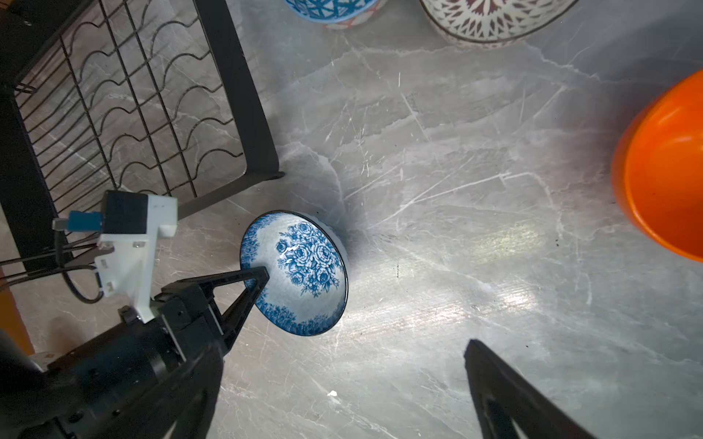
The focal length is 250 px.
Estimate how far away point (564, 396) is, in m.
0.228
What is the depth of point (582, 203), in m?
0.206
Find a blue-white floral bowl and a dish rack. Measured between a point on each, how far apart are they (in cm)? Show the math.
Blue-white floral bowl: pixel (289, 243), depth ≈ 26.3 cm
Dish rack: pixel (130, 104), depth ≈ 33.3 cm
Offset in the image plane ≈ 28.5 cm
Depth offset = 33.3 - 26.3 = 7.0 cm
Straight-line distance = √(offset in the image plane² + depth offset²) = √(28.5² + 7.0²) = 29.3 cm
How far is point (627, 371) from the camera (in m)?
0.212
